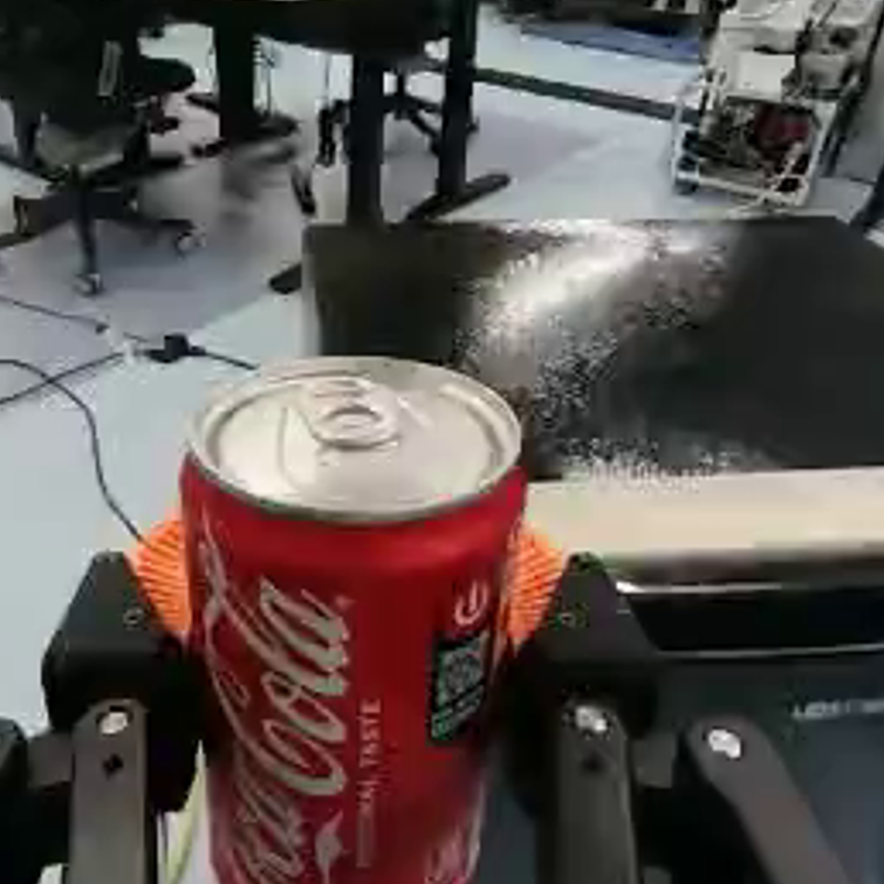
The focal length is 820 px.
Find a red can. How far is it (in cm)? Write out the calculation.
Location: (371, 793)
Opposite edges: (203, 661), (495, 661)
Size in the image = 495 - 203 = 292 px
Real size ≈ 4.8 cm
Distance from the camera = focal length × real size / size in the image = 820 × 4.8 / 292 = 13.5 cm
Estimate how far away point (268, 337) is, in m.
2.121
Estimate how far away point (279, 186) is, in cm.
305.9
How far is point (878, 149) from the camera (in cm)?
312.4
